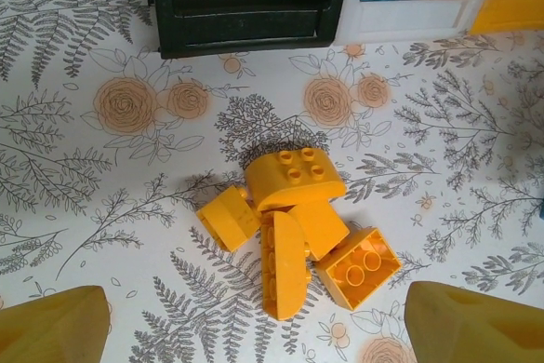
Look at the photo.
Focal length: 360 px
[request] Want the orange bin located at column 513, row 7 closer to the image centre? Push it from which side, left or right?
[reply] right
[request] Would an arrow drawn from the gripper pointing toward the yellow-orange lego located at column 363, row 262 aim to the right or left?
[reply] right
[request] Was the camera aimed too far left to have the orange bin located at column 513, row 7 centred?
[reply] yes
